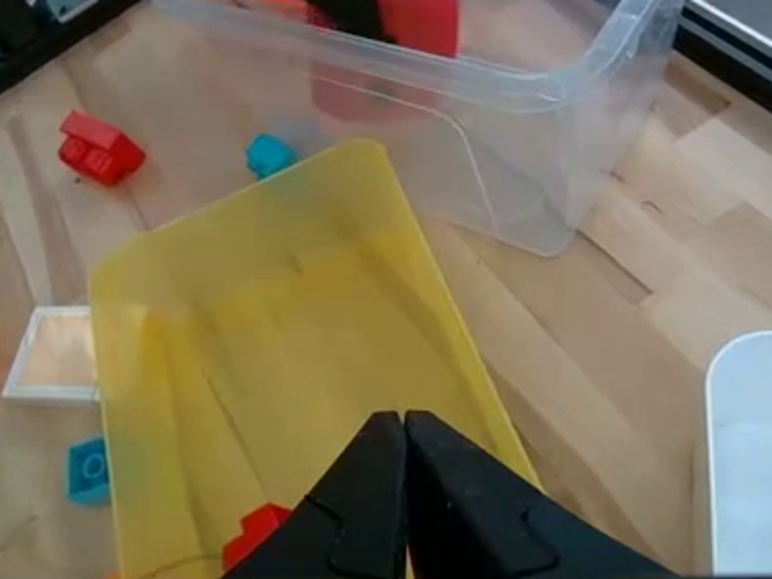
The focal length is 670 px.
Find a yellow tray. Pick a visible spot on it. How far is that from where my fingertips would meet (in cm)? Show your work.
Where the fingertips would meet: pixel (415, 452), depth ≈ 10.9 cm
Yellow tray: pixel (278, 321), depth ≈ 42.4 cm
Ahead = object depth − fingertip depth = 42.4 − 10.9 = 31.5 cm
Right of the fingertips ≈ -5.6 cm
Down from the fingertips ≈ -2.9 cm
Distance = √(ahead² + right² + down²) = √(31.5² + (-5.6)² + (-2.9)²) = 32.1 cm
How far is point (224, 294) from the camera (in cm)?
44.4
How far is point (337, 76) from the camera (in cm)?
33.8
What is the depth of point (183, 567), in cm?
35.3
